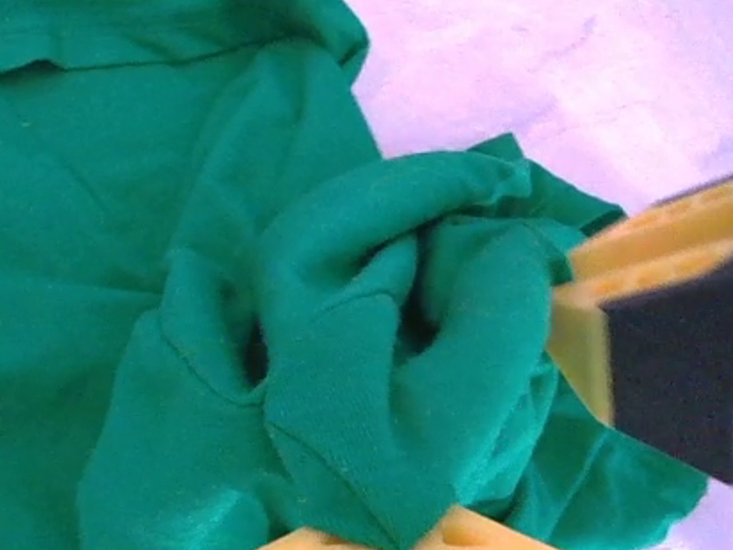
<question>Next: the green t-shirt at pixel (x=36, y=257) or pixel (x=682, y=307), which is closer to the camera?</question>
<answer>Pixel (x=682, y=307)</answer>
<question>Is the camera closer to pixel (x=73, y=349) than to pixel (x=88, y=113)?</question>
<answer>Yes</answer>
<question>From this vantage point, how far off is pixel (x=708, y=461) in cm? A rough figure will do.</question>
<answer>17 centimeters</answer>
